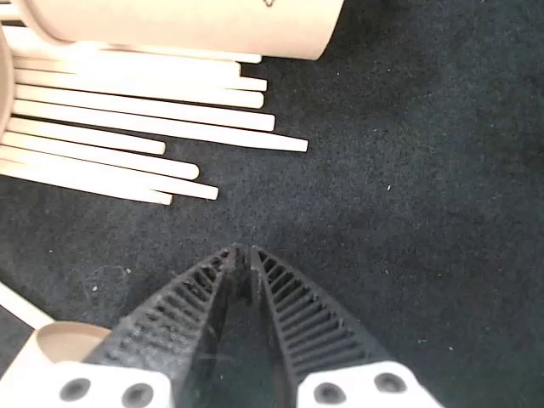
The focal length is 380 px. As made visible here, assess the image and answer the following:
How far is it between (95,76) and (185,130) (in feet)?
0.133

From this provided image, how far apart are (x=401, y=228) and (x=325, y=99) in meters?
0.053

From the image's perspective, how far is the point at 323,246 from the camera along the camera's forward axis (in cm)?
13.6

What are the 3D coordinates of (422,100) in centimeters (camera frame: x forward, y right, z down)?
(13.7, 5.5, -3.5)

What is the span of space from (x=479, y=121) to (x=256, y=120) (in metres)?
0.078

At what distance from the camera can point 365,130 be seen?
0.138 meters

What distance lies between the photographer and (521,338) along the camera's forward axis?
128 millimetres

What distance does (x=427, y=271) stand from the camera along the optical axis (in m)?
0.132

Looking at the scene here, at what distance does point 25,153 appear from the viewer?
14.4cm

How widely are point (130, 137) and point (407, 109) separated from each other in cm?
10.0

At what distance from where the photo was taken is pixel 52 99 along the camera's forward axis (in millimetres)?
145

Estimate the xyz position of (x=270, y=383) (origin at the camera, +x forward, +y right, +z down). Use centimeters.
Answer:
(13.4, 0.1, 6.4)

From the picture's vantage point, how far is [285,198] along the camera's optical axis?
13.8 cm

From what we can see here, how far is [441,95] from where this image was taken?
13.7 centimetres

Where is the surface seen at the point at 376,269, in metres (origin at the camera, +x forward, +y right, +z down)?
(0.134, 0.038, 0.024)

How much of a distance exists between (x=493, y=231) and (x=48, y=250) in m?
0.159

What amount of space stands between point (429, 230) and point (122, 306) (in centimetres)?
11.2

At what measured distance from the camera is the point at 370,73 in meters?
0.139
